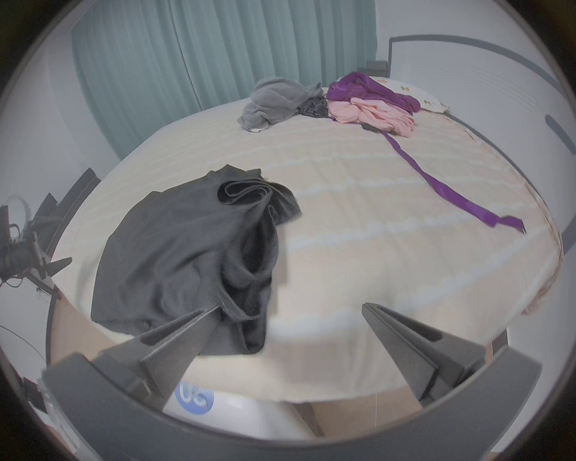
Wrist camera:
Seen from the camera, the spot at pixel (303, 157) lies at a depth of 25.0 centimeters.
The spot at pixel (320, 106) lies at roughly 38.9 centimeters from the camera.
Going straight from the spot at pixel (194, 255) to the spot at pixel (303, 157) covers 22.2 centimeters.
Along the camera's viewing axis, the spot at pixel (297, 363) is 9.4 centimeters out.
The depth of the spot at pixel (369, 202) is 17.4 centimeters.
